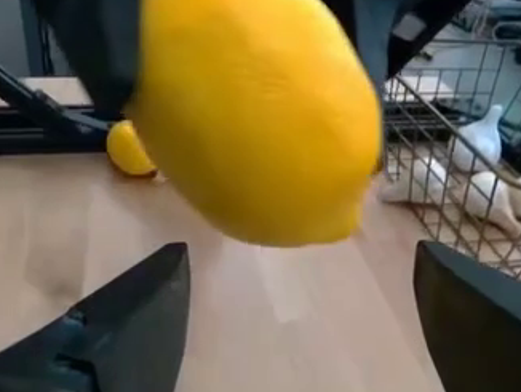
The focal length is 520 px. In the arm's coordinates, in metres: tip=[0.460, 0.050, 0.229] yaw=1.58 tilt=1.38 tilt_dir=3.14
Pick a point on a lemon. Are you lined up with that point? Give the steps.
Lemon: at (256, 98)
Where the gripper would land if it went straight down: (297, 271)
Gap right in the image ~ -0.011 m
Gap up in the image ~ -0.002 m
Image right, in the arm's axes = (cos(yaw), sin(yaw)) = (cos(1.58), sin(1.58)) = (-0.009, 1.000)
Image up, in the arm's axes = (-sin(yaw), cos(yaw)) = (-1.000, -0.009)
Move = gap right * image right + gap up * image up = -0.011 * (-0.009, 1.000) + (-0.002) * (-1.000, -0.009) = (0.002, -0.011) m
New position = tip + move = (0.460, 0.050) + (0.002, -0.011) = (0.462, 0.039) m
Length of the move = sqrt(0.002**2 + (-0.011)**2) = 0.011 m
Lined up (within 0.02 m)? 0.011 < 0.02, so yes
